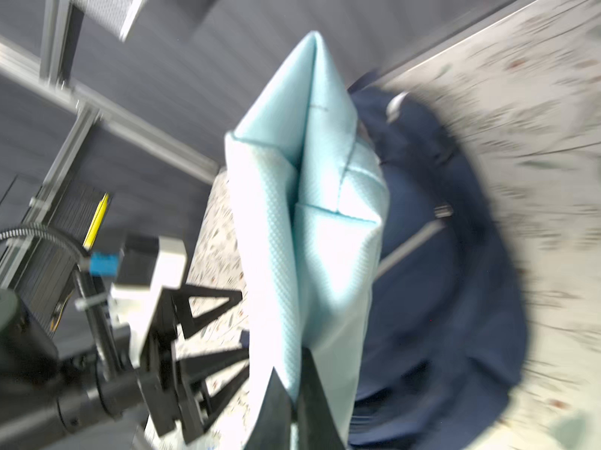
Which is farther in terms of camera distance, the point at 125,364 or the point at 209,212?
the point at 209,212

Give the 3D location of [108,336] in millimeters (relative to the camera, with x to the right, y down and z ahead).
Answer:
(-149, 81, 195)

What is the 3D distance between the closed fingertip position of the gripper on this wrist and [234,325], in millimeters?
485

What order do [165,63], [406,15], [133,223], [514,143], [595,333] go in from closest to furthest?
[595,333], [514,143], [406,15], [165,63], [133,223]

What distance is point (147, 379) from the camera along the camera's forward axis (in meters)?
0.19

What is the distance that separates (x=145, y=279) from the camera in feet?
0.61

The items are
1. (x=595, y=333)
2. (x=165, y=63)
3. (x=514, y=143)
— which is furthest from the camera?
(x=165, y=63)

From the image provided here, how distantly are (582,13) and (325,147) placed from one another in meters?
0.43

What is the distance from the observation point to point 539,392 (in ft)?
0.73

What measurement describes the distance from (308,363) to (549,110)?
0.38m

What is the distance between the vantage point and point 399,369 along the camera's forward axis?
9.44 inches

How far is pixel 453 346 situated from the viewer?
0.685ft

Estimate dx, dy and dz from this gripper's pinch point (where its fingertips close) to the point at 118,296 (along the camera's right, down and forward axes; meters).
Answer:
(-0.129, 0.000, 0.086)

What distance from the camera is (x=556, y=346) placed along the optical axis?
8.85 inches

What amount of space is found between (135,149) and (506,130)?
0.87 m

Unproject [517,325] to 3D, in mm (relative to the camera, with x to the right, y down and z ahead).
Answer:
(183, 79, 218)

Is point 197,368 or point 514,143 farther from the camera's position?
point 514,143

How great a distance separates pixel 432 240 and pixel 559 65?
0.26 meters

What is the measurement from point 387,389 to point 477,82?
1.254 feet

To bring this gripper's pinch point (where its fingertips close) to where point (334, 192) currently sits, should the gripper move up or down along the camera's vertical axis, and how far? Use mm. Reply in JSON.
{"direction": "up", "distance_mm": 58}

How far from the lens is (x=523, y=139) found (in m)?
0.29

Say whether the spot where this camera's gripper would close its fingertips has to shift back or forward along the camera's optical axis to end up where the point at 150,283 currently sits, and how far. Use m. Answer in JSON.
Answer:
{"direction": "forward", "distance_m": 0.093}

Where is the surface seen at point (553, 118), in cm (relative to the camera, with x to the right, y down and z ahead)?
(27.5, -10.9, 27.7)

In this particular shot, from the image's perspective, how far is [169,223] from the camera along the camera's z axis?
78.4 cm

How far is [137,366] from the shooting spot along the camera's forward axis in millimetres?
199

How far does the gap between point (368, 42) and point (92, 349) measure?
0.56 m
